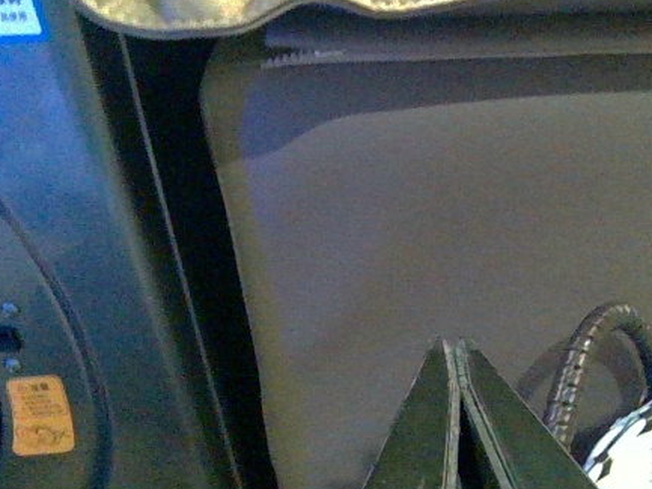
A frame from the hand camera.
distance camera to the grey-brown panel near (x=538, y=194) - 10.3 inches
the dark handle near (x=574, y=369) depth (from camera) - 8.2 inches
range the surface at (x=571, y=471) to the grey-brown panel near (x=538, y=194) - 8.4 inches
